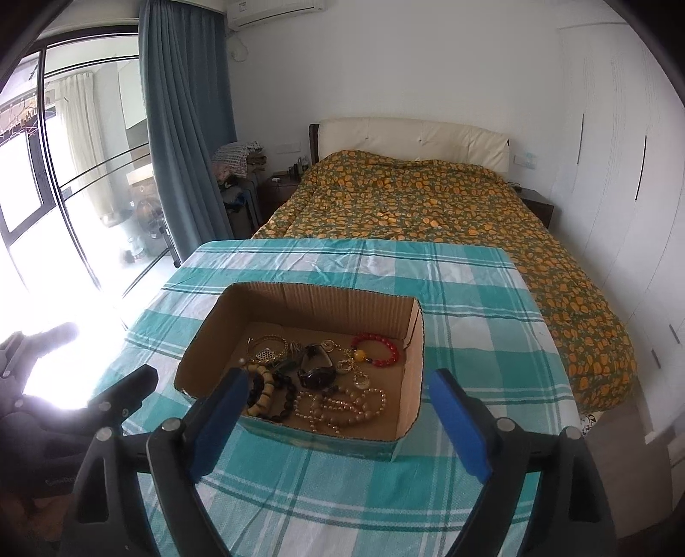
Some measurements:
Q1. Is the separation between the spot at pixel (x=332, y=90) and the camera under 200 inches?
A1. Yes.

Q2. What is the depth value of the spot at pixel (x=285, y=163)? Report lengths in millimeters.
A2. Around 2273 millimeters.

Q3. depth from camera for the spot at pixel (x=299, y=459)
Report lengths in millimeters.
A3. It's roughly 277 millimeters from the lens.

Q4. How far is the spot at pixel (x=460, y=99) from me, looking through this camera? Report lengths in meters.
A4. The depth is 1.562 meters.

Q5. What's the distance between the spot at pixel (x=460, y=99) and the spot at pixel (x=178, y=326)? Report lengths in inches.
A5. About 96.2 inches.

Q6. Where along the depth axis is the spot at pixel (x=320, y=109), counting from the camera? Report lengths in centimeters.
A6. 188.0 centimeters.

